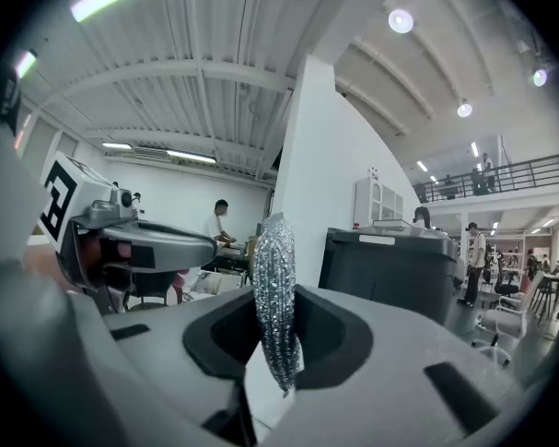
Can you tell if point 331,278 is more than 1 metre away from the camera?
no
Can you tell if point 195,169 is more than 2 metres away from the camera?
yes
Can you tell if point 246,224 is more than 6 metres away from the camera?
no
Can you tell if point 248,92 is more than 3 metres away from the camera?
no
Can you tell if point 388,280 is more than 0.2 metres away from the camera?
yes
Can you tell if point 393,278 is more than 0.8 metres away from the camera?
no
